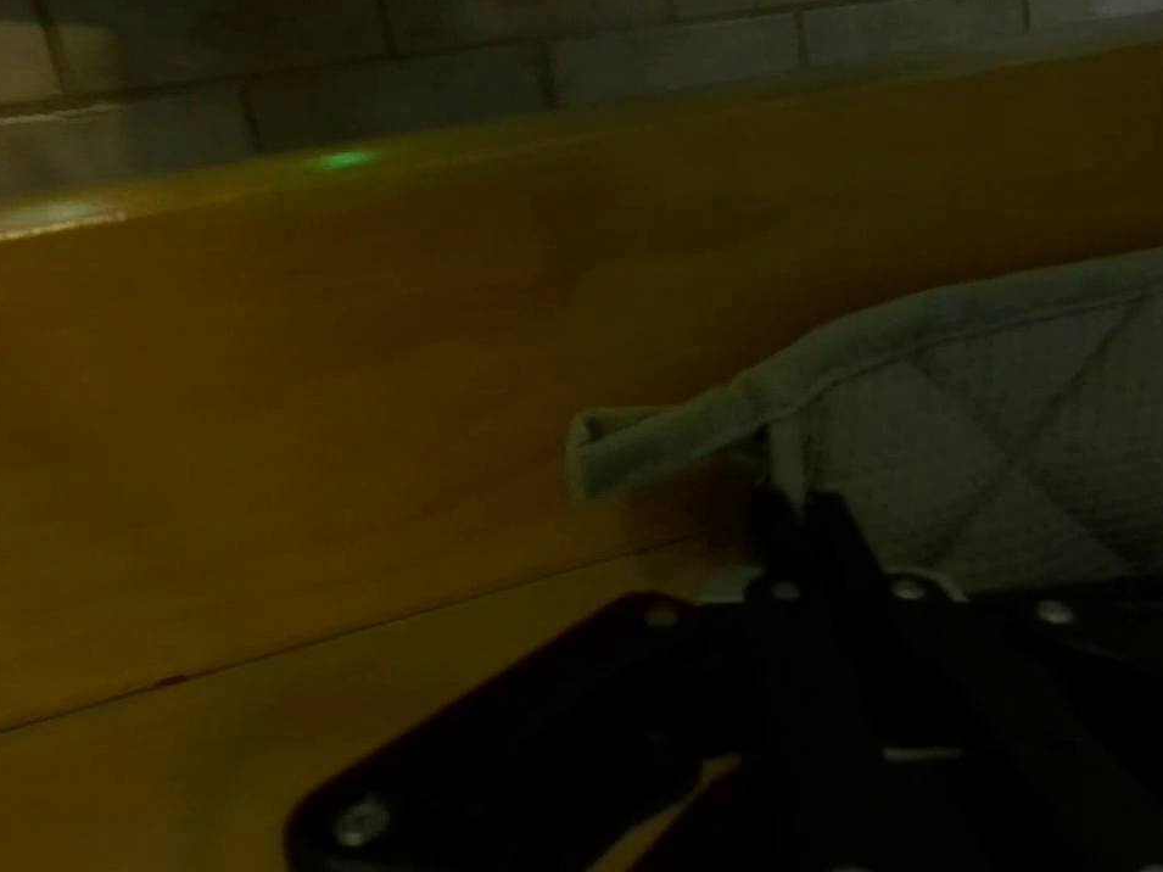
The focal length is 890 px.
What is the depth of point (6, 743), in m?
0.162
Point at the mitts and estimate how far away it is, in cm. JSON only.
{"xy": [1073, 421], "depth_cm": 18.9}
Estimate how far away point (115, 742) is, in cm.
16.8
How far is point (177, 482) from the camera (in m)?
0.160
